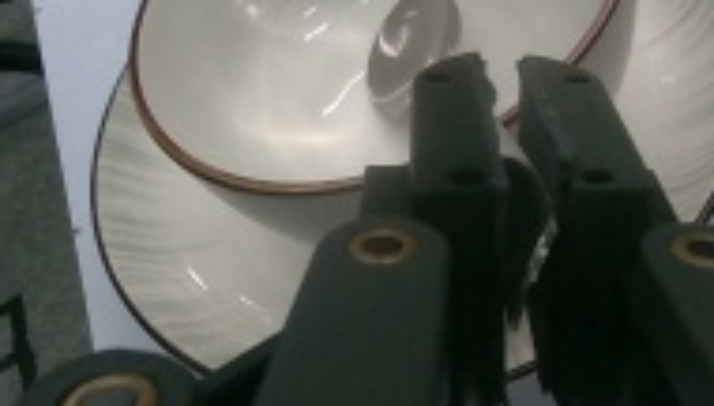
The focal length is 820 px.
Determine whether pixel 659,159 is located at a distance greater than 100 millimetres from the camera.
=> Yes.
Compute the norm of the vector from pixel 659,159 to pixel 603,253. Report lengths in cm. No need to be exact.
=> Somewhere around 12 centimetres.
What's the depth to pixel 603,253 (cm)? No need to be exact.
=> 8 centimetres.
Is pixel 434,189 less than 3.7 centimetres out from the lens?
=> No.
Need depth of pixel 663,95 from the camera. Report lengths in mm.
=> 205 millimetres from the camera.
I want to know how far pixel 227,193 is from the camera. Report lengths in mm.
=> Approximately 162 millimetres.
